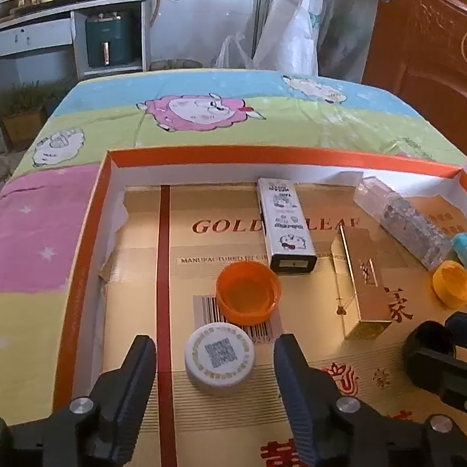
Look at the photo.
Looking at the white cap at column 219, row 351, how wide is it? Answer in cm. Something like 2.9 centimetres.
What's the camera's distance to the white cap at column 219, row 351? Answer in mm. The depth is 128 millimetres.
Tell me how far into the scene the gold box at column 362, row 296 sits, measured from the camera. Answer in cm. 14.2 centimetres.
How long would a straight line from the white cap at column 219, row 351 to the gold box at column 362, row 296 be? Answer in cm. Around 7.2 centimetres.
